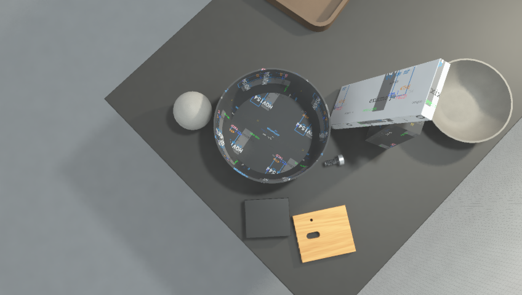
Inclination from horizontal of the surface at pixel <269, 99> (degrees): 0
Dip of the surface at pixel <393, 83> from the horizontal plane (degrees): 69
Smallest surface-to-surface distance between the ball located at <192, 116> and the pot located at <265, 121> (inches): 0.6
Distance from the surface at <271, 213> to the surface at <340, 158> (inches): 6.0
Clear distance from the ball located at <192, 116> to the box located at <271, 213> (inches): 5.7
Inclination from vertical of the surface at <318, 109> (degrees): 11
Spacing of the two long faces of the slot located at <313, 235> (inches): 0.4
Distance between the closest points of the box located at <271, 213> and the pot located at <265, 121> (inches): 1.2
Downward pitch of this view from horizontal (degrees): 82
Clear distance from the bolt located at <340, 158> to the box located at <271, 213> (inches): 3.4
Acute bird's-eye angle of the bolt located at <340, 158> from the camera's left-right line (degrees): 14
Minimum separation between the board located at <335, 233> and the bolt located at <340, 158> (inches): 2.7
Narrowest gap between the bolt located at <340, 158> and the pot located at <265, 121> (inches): 0.9
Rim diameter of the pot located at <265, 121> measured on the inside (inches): 7.2
